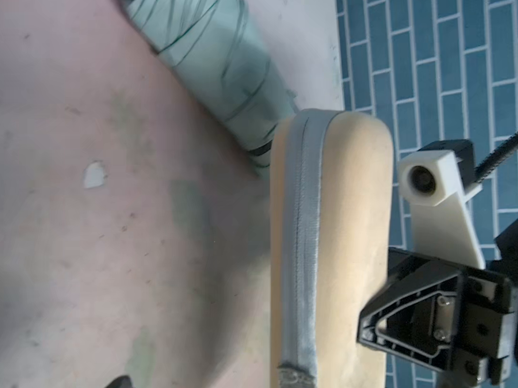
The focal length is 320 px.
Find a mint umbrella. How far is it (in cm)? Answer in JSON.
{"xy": [203, 38], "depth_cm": 16.3}
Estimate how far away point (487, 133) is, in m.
0.591
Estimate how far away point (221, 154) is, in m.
0.223
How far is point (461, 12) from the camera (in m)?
0.583
